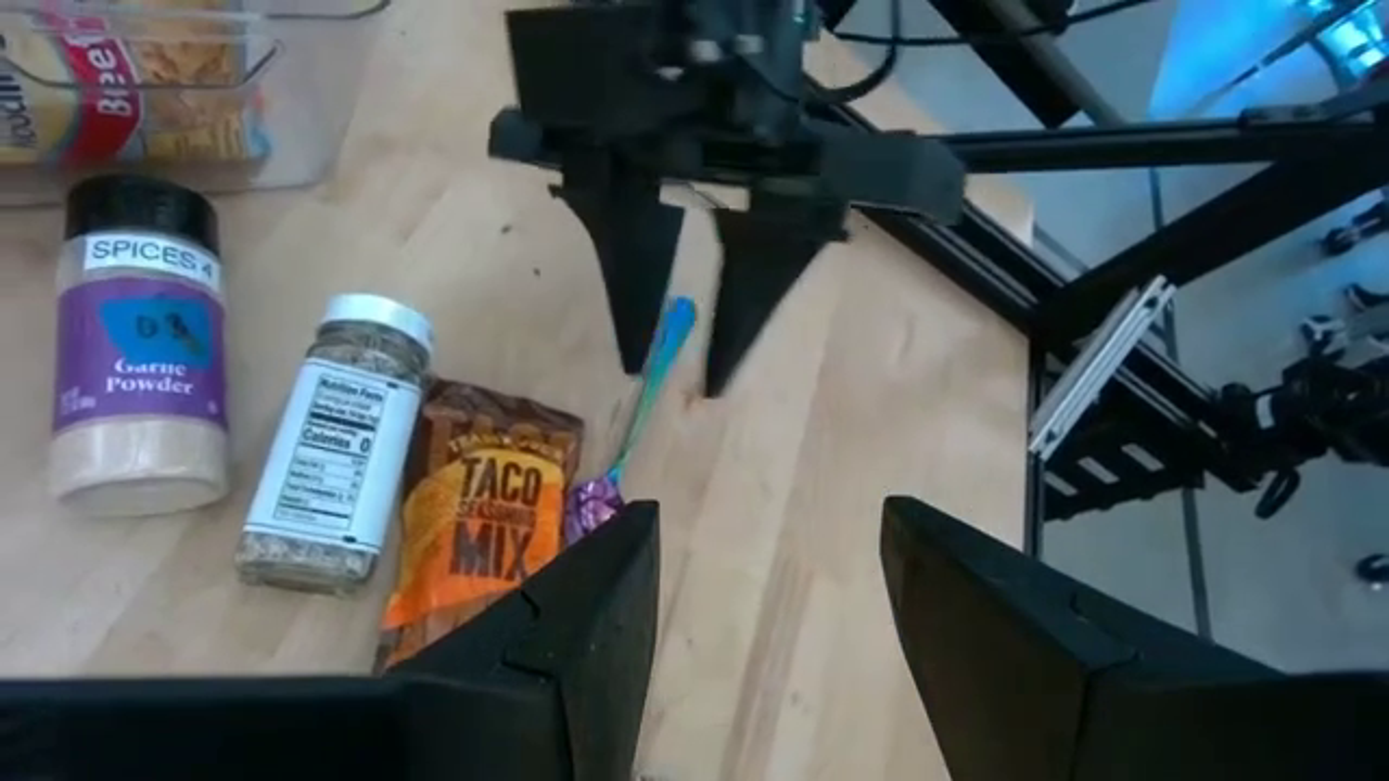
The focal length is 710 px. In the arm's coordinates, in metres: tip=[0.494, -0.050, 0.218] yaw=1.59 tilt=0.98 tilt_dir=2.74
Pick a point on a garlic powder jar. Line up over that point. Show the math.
Garlic powder jar: pixel (133, 346)
Going straight down, the gripper lands at: (440, 682)
Gap right in the image ≈ -0.121 m
Gap up in the image ≈ 0.086 m
Image right, in the arm's axes = (cos(yaw), sin(yaw)) = (cos(1.59), sin(1.59)) = (-0.019, 1.000)
Image up, in the arm's axes = (-sin(yaw), cos(yaw)) = (-1.000, -0.019)
Move = gap right · image right + gap up · image up = -0.121 · (-0.019, 1.000) + 0.086 · (-1.000, -0.019) = (-0.084, -0.123) m
Target = tip + move = (0.494, -0.050) + (-0.084, -0.123) = (0.410, -0.173) m
Length of the move = √((-0.084)² + (-0.123)²) = 0.149 m
Lined up already (within 0.02 m)? 0.149 ≥ 0.02, so no
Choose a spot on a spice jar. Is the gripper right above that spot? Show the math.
Spice jar: pixel (337, 443)
Going straight down, the gripper lands at: (440, 682)
Gap right in the image ≈ -0.057 m
Gap up in the image ≈ 0.069 m
Image right, in the arm's axes = (cos(yaw), sin(yaw)) = (cos(1.59), sin(1.59)) = (-0.019, 1.000)
Image up, in the arm's axes = (-sin(yaw), cos(yaw)) = (-1.000, -0.019)
Move = gap right · image right + gap up · image up = -0.057 · (-0.019, 1.000) + 0.069 · (-1.000, -0.019) = (-0.068, -0.058) m
Target = tip + move = (0.494, -0.050) + (-0.068, -0.058) = (0.426, -0.108) m
Length of the move = √((-0.068)² + (-0.058)²) = 0.089 m
Lined up (within 0.02 m)? 0.089 ≥ 0.02, so no
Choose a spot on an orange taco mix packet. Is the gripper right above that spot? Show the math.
Orange taco mix packet: pixel (472, 517)
Going straight down, the gripper lands at: (440, 682)
Gap right in the image ≈ -0.003 m
Gap up in the image ≈ 0.058 m
Image right, in the arm's axes = (cos(yaw), sin(yaw)) = (cos(1.59), sin(1.59)) = (-0.019, 1.000)
Image up, in the arm's axes = (-sin(yaw), cos(yaw)) = (-1.000, -0.019)
Move = gap right · image right + gap up · image up = -0.003 · (-0.019, 1.000) + 0.058 · (-1.000, -0.019) = (-0.058, -0.004) m
Target = tip + move = (0.494, -0.050) + (-0.058, -0.004) = (0.436, -0.054) m
Length of the move = √((-0.058)² + (-0.004)²) = 0.058 m
Lined up (within 0.02 m)? 0.058 ≥ 0.02, so no
